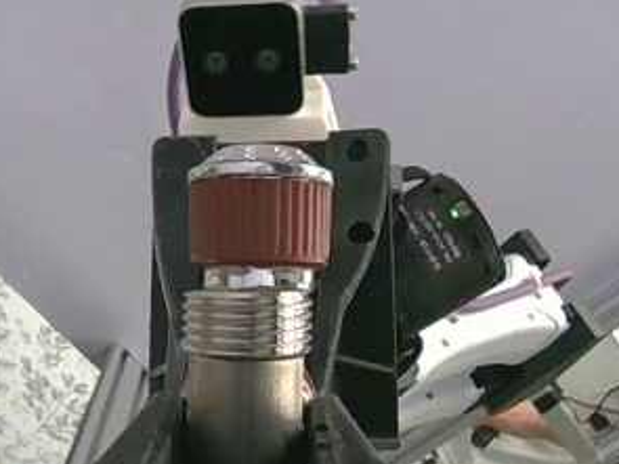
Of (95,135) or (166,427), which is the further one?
(95,135)

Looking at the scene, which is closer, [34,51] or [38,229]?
[34,51]

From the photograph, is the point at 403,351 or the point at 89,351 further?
the point at 89,351

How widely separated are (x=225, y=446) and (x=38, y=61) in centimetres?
70.1

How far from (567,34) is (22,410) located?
1.911ft

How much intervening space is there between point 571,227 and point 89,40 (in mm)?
506

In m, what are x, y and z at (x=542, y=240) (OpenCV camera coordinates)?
(0.237, 0.010, 0.850)

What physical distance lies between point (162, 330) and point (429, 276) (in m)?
0.130

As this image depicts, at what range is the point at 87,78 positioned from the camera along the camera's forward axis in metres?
0.760

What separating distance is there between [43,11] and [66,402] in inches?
13.81

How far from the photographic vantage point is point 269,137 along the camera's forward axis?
286 mm

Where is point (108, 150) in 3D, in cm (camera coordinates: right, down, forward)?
(-19.4, -7.8, 78.5)

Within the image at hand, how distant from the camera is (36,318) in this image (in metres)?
0.766

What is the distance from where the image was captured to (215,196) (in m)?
0.171

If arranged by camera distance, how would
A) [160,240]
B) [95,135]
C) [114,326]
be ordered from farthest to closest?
[114,326] → [95,135] → [160,240]

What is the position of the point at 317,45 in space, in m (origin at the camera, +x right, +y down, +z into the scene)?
(0.002, -0.064, 0.288)

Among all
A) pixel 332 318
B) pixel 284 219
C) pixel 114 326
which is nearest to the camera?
pixel 284 219

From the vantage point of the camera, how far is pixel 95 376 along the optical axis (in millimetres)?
784

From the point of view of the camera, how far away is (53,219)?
2.630 ft

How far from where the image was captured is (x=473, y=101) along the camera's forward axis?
0.790 meters

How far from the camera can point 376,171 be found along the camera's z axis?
254 mm

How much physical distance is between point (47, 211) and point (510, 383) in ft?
1.552

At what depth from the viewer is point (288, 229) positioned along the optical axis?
17.0cm
